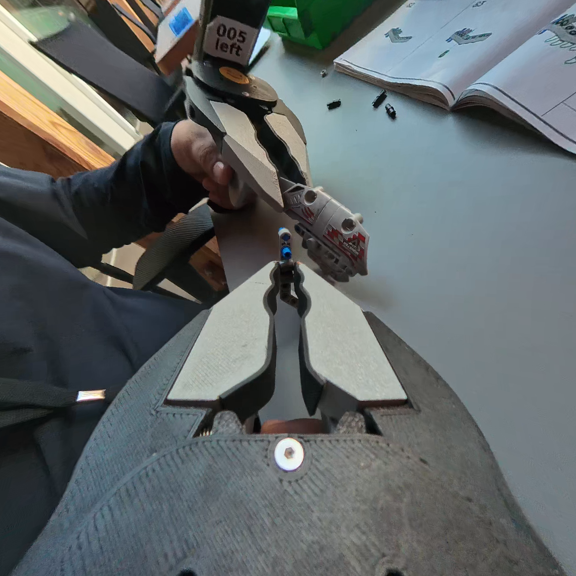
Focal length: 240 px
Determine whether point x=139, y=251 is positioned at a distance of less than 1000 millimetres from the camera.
Nope

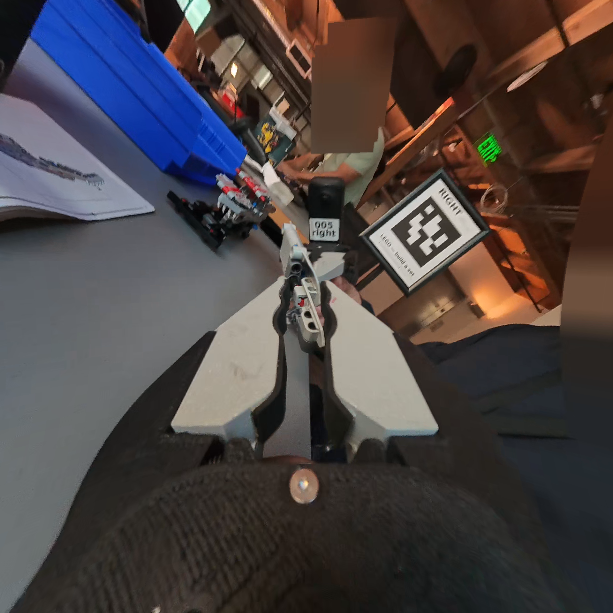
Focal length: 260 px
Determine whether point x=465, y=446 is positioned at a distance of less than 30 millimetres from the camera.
Nope

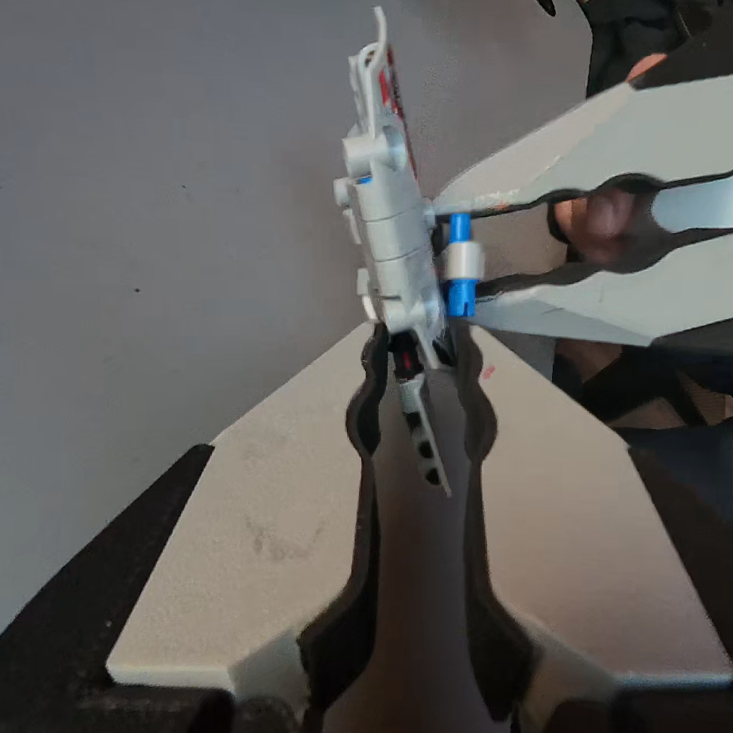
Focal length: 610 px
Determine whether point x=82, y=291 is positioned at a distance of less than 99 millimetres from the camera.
Nope

